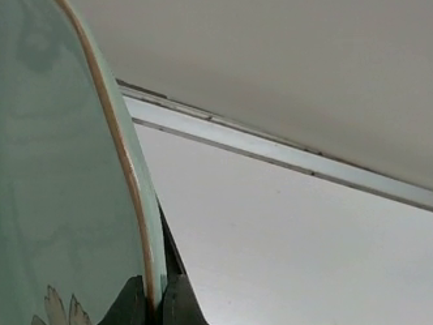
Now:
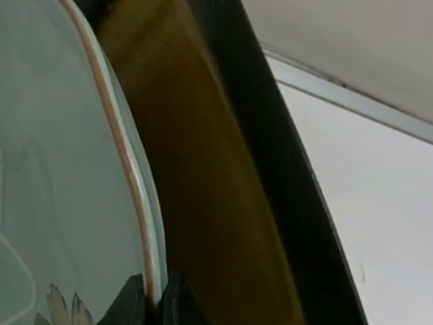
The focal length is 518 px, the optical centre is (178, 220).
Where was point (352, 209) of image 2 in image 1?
[327, 271]
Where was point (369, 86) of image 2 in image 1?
[345, 153]
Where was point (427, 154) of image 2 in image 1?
[403, 214]
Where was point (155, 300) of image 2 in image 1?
on the gripper
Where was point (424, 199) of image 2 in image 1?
[401, 257]
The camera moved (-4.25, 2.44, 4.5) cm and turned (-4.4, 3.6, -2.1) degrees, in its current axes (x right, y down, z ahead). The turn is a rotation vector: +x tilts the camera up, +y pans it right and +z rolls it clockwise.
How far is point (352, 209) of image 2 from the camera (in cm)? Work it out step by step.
Same point in image 1: (327, 271)
Lens distortion: small
With the camera's turn undone = (327, 271) rotated by (4.4, -3.6, 2.1) degrees = (291, 235)
Shift in x = 291 - 352 = -61 px
Pixels from centre = 291 - 178 = 113 px
Depth = (focal length · move right - pixels from centre · move ahead) / shift = (518 · (-4.25) - 113 · 4.5) / (-61) = (-2201.5 - 508.5) / (-61) = -2710 / (-61) = 44.4 cm
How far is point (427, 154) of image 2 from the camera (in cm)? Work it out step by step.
Same point in image 1: (403, 214)
Lens distortion: small
With the camera's turn undone = (403, 214) rotated by (4.4, -3.6, 2.1) degrees = (367, 182)
Shift in x = 367 - 427 = -60 px
Pixels from centre = 367 - 178 = 189 px
Depth = (focal length · move right - pixels from centre · move ahead) / shift = (518 · (-4.25) - 189 · 4.5) / (-60) = (-2201.5 - 850.5) / (-60) = -3052 / (-60) = 50.9 cm
